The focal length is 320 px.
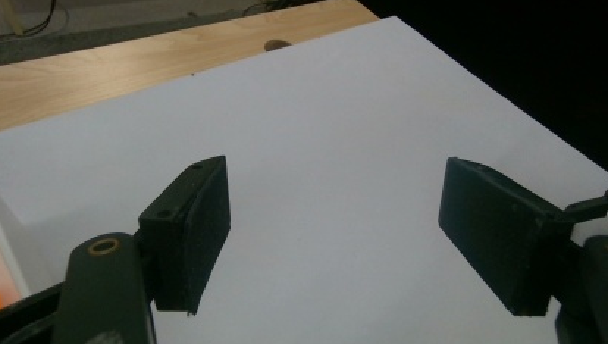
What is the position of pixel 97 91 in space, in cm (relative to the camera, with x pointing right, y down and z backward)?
(-21.2, -8.2, -32.2)

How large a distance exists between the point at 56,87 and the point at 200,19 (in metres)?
1.470

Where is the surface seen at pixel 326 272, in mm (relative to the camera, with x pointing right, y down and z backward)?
(18, 80, -253)

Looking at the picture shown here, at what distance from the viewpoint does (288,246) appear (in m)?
0.258

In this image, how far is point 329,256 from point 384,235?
0.059 meters

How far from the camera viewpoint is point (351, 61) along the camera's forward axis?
0.444 meters

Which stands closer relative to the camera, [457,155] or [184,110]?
[184,110]

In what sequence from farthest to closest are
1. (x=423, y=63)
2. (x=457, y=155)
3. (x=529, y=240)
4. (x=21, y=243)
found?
(x=423, y=63) → (x=457, y=155) → (x=21, y=243) → (x=529, y=240)

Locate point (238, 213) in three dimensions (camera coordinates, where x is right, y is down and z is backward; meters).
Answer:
(-0.054, 0.035, -0.264)

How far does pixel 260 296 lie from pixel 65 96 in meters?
0.273

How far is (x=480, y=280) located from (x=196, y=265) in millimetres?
295

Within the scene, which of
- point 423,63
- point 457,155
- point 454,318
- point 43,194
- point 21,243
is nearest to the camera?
point 21,243

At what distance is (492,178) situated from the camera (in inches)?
3.26

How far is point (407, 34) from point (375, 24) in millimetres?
58

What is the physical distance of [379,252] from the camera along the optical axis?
27.8 centimetres

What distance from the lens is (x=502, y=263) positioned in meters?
0.078

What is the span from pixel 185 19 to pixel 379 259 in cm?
164.9

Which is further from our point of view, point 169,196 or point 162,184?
point 162,184

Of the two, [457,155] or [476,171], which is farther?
[457,155]

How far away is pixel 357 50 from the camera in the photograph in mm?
465

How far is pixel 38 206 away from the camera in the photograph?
0.743ft

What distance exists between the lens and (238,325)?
215 mm

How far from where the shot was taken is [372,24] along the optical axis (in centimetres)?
52.2
